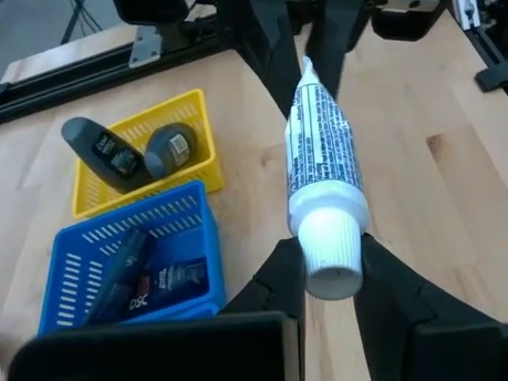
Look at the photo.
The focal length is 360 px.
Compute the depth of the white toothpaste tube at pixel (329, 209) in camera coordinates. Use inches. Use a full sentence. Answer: Seen from the camera, the white toothpaste tube at pixel (329, 209) lies at a depth of 3.8 in.
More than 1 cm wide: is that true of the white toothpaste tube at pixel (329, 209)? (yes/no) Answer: yes
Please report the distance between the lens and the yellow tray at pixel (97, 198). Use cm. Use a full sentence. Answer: Seen from the camera, the yellow tray at pixel (97, 198) lies at a depth of 37.2 cm.
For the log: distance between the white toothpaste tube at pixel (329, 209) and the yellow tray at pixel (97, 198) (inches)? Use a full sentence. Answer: The yellow tray at pixel (97, 198) lies at a distance from the white toothpaste tube at pixel (329, 209) of about 13.8 in.
